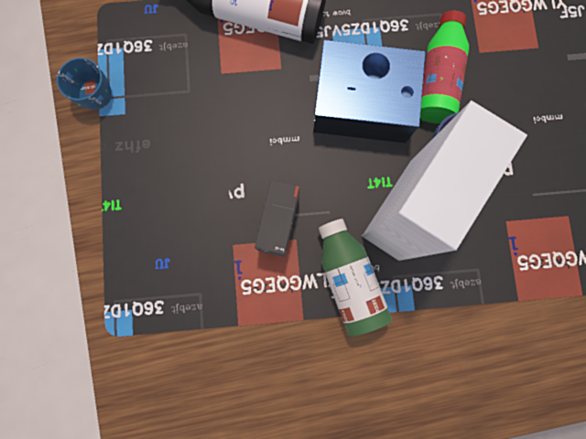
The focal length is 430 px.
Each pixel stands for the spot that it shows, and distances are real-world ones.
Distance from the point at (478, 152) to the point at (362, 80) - 18.8 cm
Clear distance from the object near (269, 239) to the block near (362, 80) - 8.3 cm
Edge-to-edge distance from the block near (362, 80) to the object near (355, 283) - 10.8 cm
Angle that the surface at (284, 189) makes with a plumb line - 90 degrees
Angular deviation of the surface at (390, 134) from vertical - 0 degrees
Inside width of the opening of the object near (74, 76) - 4.9 cm
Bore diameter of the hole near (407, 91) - 1.4 cm
